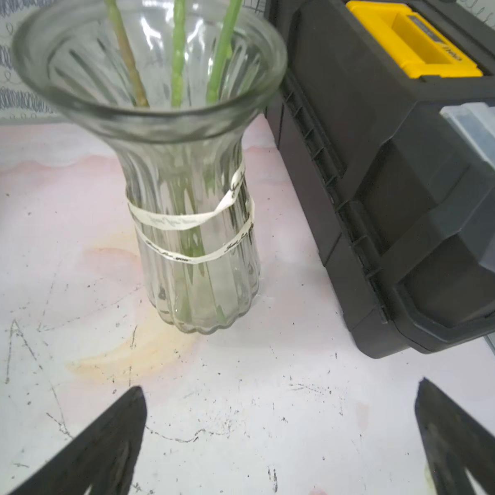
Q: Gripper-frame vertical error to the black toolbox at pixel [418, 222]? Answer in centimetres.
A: Move 2.7 cm up.
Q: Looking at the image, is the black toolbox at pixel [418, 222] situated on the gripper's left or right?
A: Right, I think.
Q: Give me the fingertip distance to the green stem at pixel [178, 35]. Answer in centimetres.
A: My estimate: 15.8 cm.
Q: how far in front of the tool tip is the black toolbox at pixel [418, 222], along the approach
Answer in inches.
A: 3.2 in ahead.
